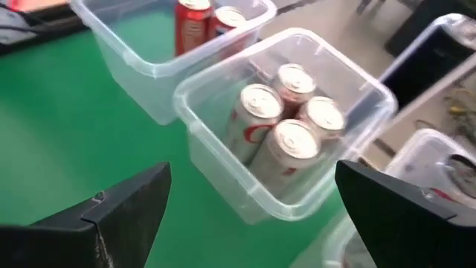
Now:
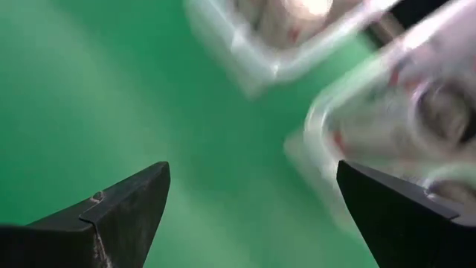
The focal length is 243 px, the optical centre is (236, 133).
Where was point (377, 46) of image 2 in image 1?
hidden
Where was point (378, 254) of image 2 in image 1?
on the gripper
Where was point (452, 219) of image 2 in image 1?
on the gripper
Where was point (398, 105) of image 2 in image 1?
hidden
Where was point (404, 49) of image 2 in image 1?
hidden
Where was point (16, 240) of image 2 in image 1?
on the gripper
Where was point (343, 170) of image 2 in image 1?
on the gripper
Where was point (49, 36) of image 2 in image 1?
[46, 171]
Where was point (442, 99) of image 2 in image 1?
hidden
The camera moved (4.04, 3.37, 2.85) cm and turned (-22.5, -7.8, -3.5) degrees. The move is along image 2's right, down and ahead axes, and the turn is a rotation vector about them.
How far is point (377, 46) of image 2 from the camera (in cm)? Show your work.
Same point in image 1: hidden, so can't triangulate
Depth: about 37.1 cm
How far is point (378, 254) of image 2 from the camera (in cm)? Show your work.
Same point in image 1: it moves with the camera, so can't triangulate
Depth: about 8.3 cm
